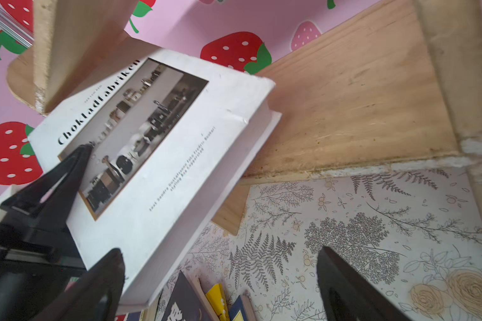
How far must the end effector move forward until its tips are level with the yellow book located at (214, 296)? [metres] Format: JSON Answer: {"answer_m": 0.175}
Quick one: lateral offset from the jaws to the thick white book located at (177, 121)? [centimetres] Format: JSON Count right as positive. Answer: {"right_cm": -3.7}
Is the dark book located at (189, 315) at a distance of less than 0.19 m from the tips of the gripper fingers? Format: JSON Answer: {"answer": false}
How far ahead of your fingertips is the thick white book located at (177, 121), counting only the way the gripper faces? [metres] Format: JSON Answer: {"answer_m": 0.116}
